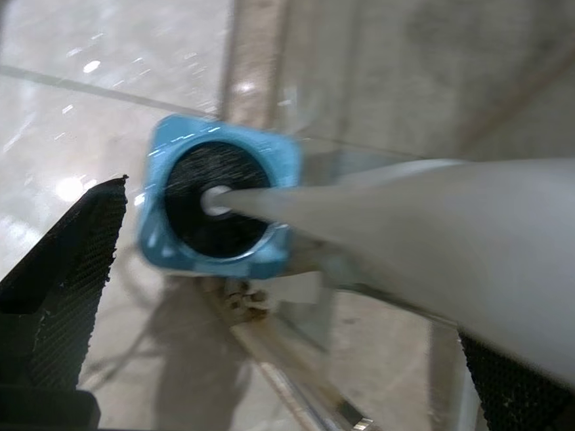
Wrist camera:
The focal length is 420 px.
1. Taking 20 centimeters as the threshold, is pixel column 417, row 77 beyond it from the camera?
yes
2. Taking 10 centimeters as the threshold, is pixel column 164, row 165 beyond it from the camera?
yes
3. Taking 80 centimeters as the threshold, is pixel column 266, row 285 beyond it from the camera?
no
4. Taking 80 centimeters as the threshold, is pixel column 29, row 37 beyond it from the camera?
no
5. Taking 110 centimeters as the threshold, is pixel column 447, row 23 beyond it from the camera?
no
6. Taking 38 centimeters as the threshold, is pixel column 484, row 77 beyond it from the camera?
yes
